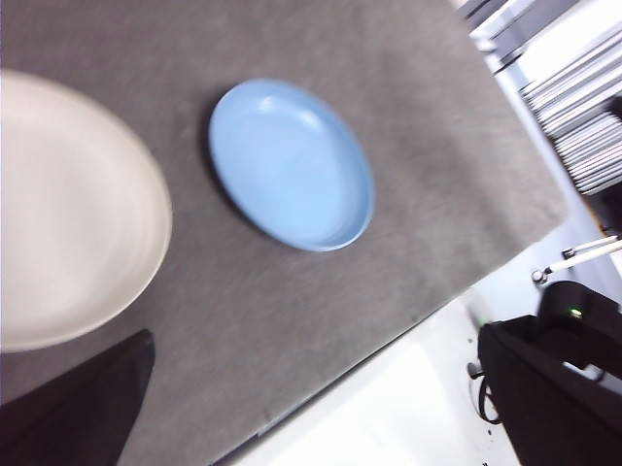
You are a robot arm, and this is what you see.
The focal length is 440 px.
(1) Swinging the camera to the right, is the green light at (576, 314) lost from view earlier or later than the middle of the current shot?
Solution: later
(2) If a crop mistakenly cut the part of the white plate at (67, 215) out of the photo, which half was removed, left or right?
Solution: left
